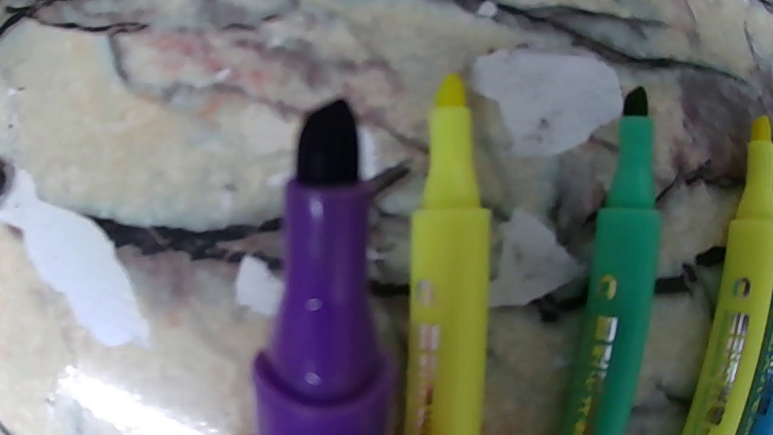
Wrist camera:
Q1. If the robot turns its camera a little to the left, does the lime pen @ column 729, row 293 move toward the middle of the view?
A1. no

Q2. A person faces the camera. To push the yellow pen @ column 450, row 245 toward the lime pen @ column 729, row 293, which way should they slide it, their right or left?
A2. left

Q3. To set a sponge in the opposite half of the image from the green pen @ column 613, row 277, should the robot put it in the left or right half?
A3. left

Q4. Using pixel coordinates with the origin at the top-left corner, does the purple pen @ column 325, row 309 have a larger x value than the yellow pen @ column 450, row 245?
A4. no

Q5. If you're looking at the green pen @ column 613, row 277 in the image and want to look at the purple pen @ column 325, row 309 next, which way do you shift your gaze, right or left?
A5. left

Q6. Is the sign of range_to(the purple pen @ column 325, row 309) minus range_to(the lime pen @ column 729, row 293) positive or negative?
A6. negative

